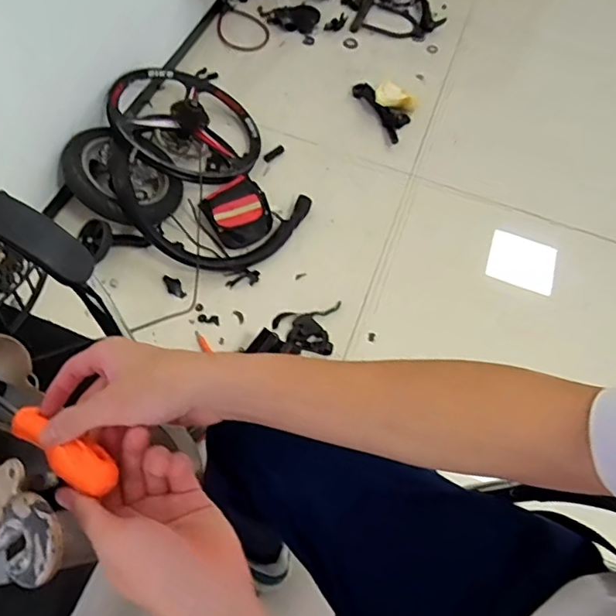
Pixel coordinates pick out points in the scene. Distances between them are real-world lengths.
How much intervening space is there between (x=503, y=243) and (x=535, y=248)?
0.276 feet

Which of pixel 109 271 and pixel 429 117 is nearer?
pixel 109 271

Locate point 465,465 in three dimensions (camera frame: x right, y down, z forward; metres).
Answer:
(0.099, 0.102, 0.359)

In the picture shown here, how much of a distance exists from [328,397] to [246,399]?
0.178 ft

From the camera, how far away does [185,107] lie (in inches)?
51.57

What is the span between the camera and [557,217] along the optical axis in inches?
56.86

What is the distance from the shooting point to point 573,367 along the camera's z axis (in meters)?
1.707

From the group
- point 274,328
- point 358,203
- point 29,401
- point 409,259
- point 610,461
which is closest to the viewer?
point 610,461

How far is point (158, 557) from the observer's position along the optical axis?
0.978 ft

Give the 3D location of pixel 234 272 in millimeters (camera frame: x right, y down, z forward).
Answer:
(-176, -85, 1238)

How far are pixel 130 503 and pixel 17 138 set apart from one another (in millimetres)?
1403

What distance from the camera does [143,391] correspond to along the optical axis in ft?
1.071

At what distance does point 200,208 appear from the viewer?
1320 mm

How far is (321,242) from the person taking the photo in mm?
1342

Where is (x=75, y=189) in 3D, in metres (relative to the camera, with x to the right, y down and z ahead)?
(-0.528, -0.270, 1.145)

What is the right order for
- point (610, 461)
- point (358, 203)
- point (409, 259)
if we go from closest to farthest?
point (610, 461) < point (358, 203) < point (409, 259)

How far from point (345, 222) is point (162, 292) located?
50.4cm

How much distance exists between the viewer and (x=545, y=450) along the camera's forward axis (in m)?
0.339

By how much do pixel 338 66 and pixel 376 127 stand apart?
0.295 m

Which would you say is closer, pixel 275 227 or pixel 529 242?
pixel 275 227

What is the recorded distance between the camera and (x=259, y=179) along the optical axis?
1.392 m

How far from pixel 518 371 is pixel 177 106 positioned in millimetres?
1182

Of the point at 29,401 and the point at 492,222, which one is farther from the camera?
the point at 492,222
